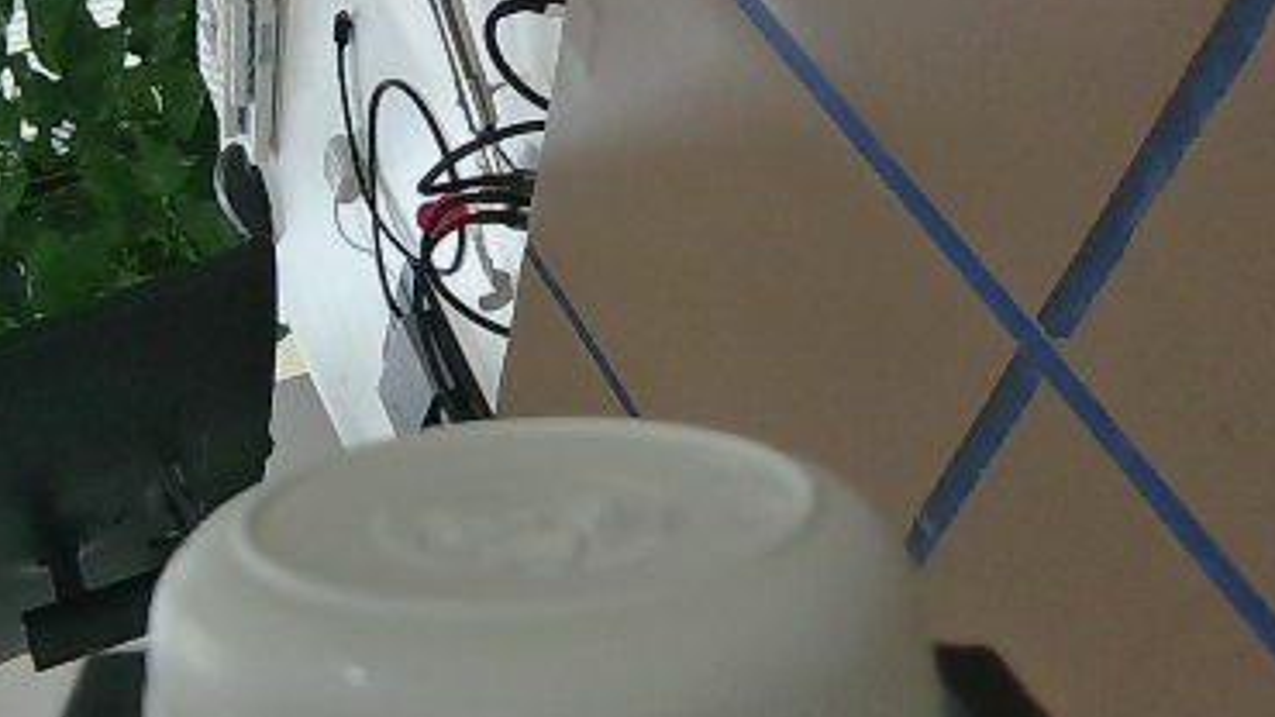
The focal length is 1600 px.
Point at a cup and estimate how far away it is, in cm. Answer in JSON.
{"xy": [518, 691], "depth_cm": 10.3}
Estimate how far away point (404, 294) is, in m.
1.185
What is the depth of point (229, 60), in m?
1.389
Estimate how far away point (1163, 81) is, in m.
0.359
